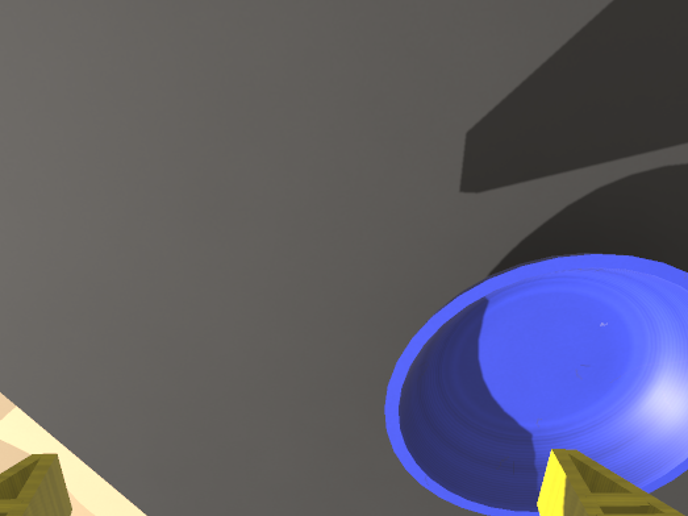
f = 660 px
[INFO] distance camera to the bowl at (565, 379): 0.161 m.
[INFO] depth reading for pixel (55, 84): 0.124 m.
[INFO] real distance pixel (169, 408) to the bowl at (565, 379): 0.099 m.
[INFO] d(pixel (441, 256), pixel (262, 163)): 0.044 m.
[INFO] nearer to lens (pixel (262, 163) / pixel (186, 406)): Pixel (262, 163).
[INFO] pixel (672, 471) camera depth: 0.158 m.
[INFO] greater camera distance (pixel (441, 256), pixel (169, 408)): Pixel (169, 408).
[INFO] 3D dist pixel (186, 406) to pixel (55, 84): 0.085 m.
